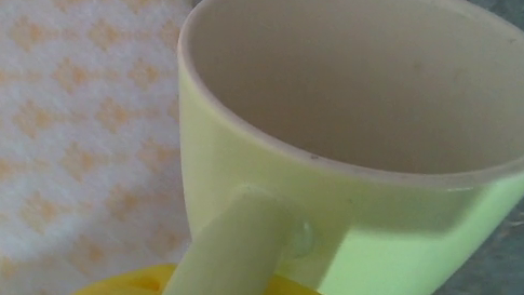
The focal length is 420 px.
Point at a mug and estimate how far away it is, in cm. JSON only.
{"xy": [371, 102], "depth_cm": 12.6}
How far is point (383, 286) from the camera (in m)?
0.085
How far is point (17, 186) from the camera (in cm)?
63.1
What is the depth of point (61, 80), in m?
0.686
